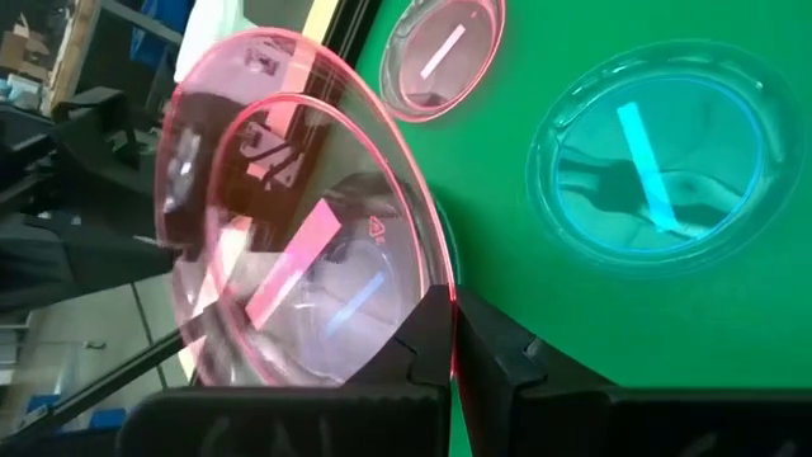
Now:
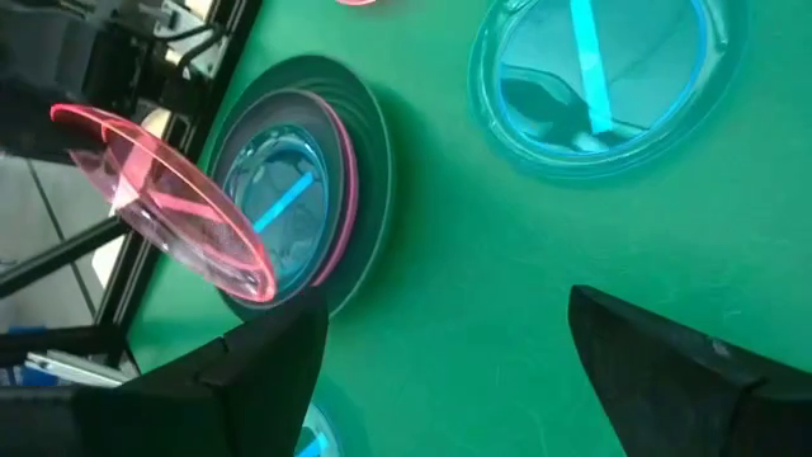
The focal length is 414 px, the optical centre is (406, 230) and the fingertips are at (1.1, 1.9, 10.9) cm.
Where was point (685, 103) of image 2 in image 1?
[743, 212]
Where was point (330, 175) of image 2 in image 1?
[401, 274]
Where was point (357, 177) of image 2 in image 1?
[429, 269]
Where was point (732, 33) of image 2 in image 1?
[788, 154]
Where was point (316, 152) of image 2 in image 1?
[386, 254]
